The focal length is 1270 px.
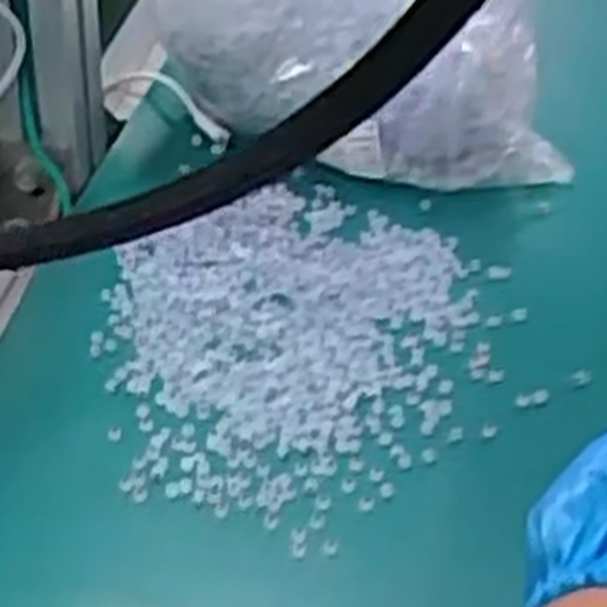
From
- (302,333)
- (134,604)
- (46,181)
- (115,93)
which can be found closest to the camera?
(134,604)

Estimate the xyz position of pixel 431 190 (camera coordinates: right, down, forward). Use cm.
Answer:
(5.9, -5.2, 61.9)

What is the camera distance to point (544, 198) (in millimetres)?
621

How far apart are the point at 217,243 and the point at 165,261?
26 mm

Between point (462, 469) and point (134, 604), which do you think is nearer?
point (134, 604)

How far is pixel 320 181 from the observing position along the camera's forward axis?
0.605 metres

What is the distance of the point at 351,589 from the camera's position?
43.5 cm

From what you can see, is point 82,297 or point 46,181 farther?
point 46,181

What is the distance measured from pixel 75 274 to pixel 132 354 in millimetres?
50

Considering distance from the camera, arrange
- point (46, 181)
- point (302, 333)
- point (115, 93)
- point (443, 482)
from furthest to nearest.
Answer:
point (115, 93) → point (46, 181) → point (302, 333) → point (443, 482)

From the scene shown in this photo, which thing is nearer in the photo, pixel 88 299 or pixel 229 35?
pixel 88 299

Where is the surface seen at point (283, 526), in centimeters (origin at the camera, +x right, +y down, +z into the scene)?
(-0.7, 8.0, 45.4)

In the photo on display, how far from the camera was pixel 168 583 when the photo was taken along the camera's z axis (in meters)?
0.431

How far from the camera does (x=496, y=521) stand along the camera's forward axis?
471 millimetres

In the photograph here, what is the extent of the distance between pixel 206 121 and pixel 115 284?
0.447ft

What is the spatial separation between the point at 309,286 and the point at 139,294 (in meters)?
0.072

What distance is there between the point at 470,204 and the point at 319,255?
8.8 centimetres

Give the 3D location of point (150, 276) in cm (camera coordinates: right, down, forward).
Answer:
(-6.6, -1.2, 54.8)

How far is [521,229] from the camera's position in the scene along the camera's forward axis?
60.6cm

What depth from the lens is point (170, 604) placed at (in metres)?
0.424

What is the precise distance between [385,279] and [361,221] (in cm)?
4.2

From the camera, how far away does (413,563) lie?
44.9 centimetres

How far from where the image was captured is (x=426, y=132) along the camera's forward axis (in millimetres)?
608
